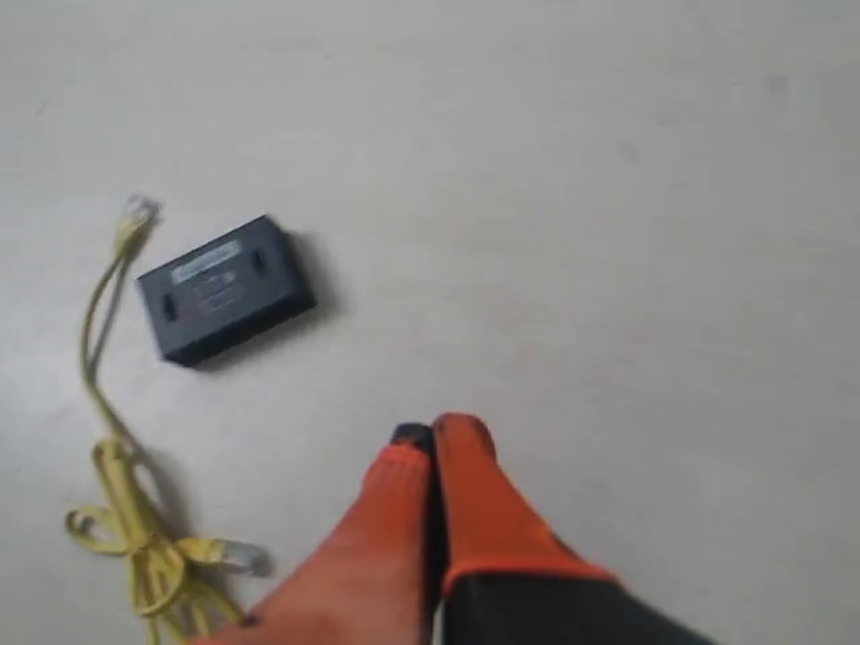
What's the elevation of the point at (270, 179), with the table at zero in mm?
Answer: It's 0 millimetres up.
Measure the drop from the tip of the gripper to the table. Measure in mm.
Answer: The drop is 196 millimetres.
